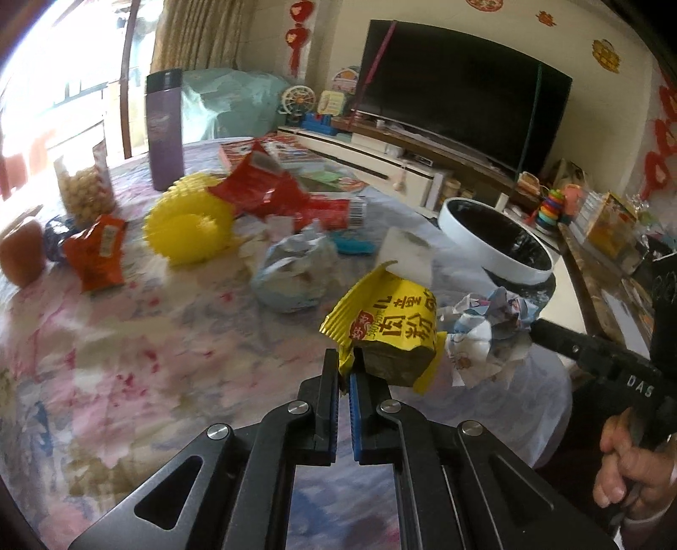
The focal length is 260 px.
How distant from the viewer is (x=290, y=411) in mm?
76

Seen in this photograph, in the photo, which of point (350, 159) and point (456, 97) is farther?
point (350, 159)

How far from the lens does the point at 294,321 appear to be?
20.2 centimetres

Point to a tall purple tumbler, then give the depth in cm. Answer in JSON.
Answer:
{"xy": [164, 131], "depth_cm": 25.4}

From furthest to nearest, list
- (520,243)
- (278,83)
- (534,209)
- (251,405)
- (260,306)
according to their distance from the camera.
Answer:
(278,83) → (534,209) → (520,243) → (260,306) → (251,405)

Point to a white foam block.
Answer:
(408, 258)

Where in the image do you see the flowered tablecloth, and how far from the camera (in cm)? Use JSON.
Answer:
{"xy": [127, 360], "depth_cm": 14.5}

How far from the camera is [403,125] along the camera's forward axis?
4.208 ft

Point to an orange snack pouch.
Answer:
(95, 258)

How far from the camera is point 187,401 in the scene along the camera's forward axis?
0.14m

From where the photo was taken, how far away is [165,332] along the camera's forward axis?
169 mm

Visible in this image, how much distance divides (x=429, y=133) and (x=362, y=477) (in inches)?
60.80

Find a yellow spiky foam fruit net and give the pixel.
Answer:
[191, 224]

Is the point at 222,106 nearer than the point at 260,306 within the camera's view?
No

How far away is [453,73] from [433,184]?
66.3cm

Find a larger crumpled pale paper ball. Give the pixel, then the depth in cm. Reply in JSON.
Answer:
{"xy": [296, 271], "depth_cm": 17.7}

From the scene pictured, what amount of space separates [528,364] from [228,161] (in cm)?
49.0

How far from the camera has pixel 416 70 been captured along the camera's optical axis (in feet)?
3.41

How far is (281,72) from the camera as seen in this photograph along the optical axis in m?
1.43

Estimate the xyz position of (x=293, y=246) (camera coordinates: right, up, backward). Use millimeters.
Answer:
(-34, 32, -182)

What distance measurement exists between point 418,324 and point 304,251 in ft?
0.34

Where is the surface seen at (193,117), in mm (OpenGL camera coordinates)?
(-911, 1063, -1189)

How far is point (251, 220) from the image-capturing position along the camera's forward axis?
0.948ft
